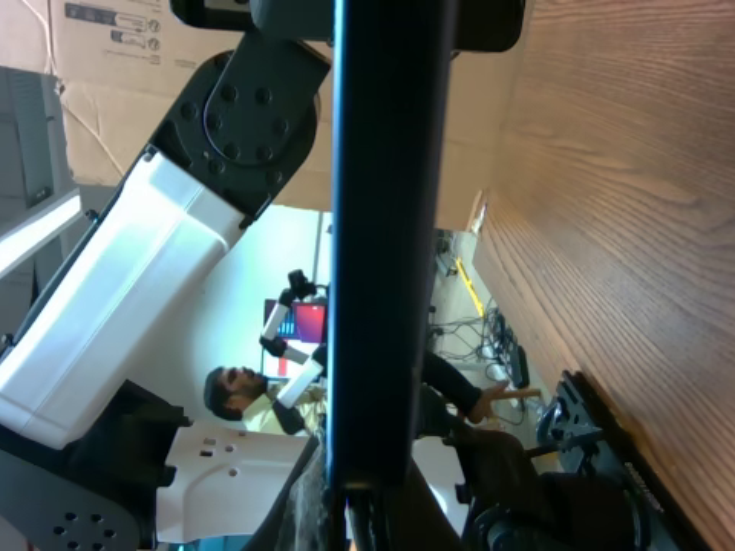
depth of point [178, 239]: 24 cm
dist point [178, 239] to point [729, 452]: 36 cm
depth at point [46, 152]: 296 cm
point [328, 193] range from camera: 78 cm
